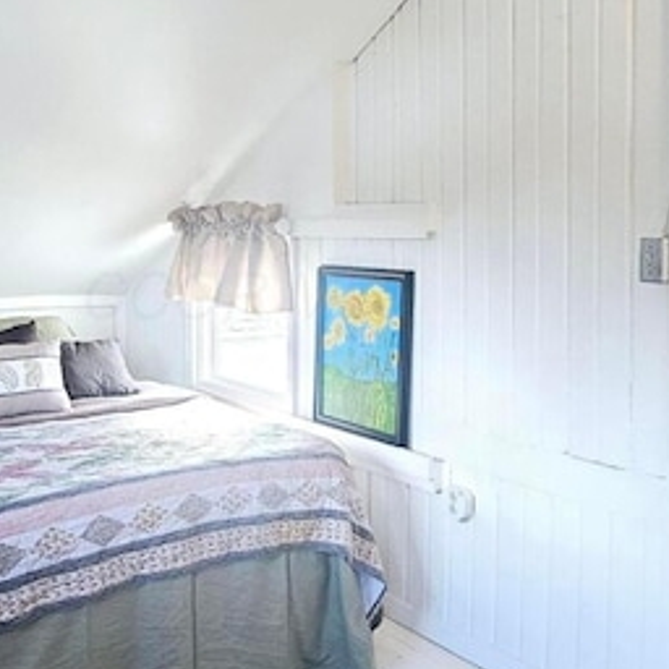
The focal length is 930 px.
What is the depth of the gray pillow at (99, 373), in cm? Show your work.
Edge pixels: (65, 385), (138, 385)
Real size ≈ 31.2 cm
Size in pixels = 138 − 65 = 73 px
Depth = focal length × real size / size in pixels = 930 × 31.2 / 73 = 397.5 cm
